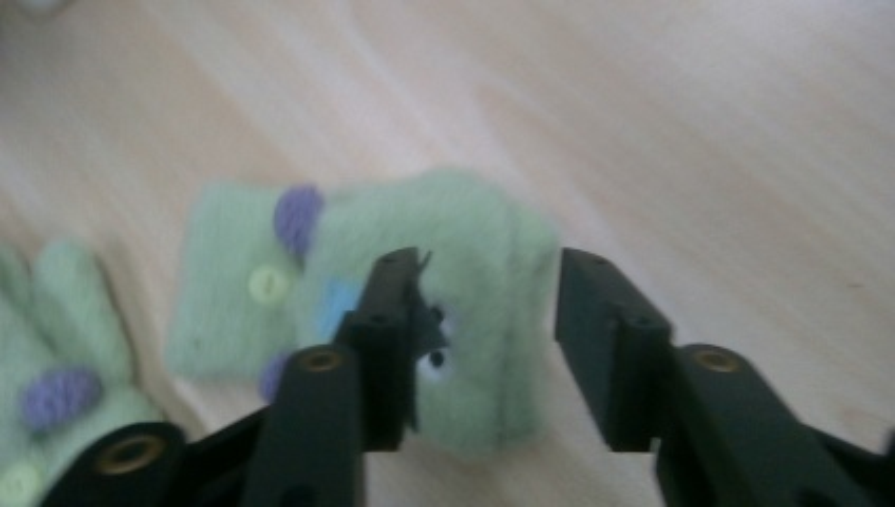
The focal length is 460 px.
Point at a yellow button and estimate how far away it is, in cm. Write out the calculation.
Pixel: (269, 279)
Endpoints: (263, 303), (275, 267)
Size in pixels = √((275 − 263)² + (303 − 267)²) = 38 px
Physical size ≈ 1.2 cm
Distance from the camera = focal length × physical size ÷ size in pixels = 460 × 1.2 ÷ 38 = 14.5 cm
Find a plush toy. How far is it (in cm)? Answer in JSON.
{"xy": [70, 396], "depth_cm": 12.4}
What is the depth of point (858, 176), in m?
0.14
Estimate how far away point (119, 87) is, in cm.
17.0
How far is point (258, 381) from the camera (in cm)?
14.1
